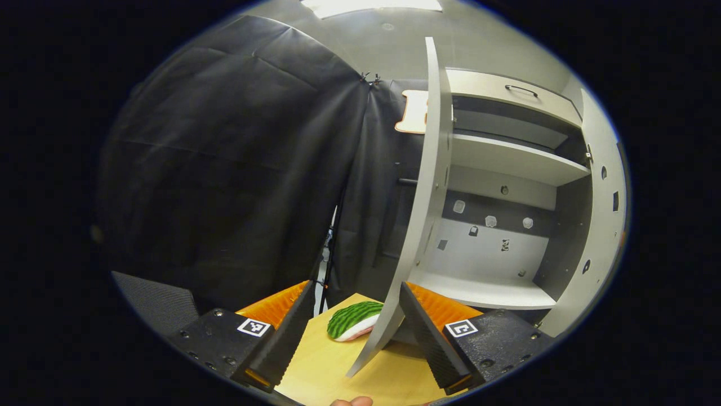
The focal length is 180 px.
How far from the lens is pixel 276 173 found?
0.506 m

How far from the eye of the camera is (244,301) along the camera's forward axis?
41.9 cm

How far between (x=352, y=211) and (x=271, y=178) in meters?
0.389

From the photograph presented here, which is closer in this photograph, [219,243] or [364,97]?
[219,243]

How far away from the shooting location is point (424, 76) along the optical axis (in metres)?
0.796

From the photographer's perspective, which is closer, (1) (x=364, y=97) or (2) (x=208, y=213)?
(2) (x=208, y=213)

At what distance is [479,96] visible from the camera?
1.077 feet

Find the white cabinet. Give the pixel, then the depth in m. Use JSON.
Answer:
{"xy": [507, 158], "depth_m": 0.376}

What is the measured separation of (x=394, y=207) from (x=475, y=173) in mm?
371

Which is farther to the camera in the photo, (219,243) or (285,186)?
(285,186)

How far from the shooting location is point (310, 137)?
582 mm

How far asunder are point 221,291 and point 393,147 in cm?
91.7

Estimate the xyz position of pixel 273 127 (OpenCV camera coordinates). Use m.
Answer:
(-0.267, -0.277, 0.460)

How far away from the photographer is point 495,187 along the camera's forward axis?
0.507 m

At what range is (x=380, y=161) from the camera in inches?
31.12

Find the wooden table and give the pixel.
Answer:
(338, 372)

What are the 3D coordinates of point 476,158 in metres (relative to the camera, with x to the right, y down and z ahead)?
(0.364, -0.171, 0.462)

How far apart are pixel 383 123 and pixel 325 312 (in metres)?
0.998

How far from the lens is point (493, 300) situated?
0.964ft
